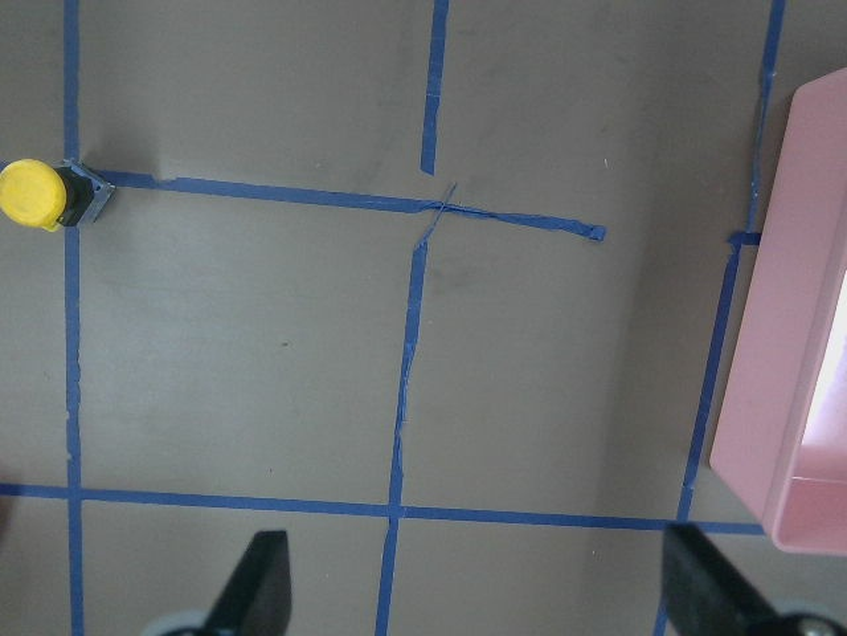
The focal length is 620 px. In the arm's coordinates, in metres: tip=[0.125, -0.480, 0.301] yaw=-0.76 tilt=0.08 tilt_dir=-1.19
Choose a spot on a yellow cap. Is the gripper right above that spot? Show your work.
Yellow cap: at (33, 195)
Spot straight below the gripper: (415, 342)
Gap right in the image ≈ -0.220 m
Gap up in the image ≈ 0.108 m
Image right, in the arm's axes = (cos(yaw), sin(yaw)) = (cos(-0.76), sin(-0.76)) = (0.725, -0.689)
Image up, in the arm's axes = (-sin(yaw), cos(yaw)) = (0.689, 0.725)
Move = gap right × image right + gap up × image up = -0.220 × (0.725, -0.689) + 0.108 × (0.689, 0.725) = (-0.085, 0.230) m
Target = tip + move = (0.125, -0.480) + (-0.085, 0.230) = (0.040, -0.250) m
Length of the move = √((-0.085)² + 0.230²) = 0.245 m
Lined up (within 0.02 m)? 0.245 ≥ 0.02, so no
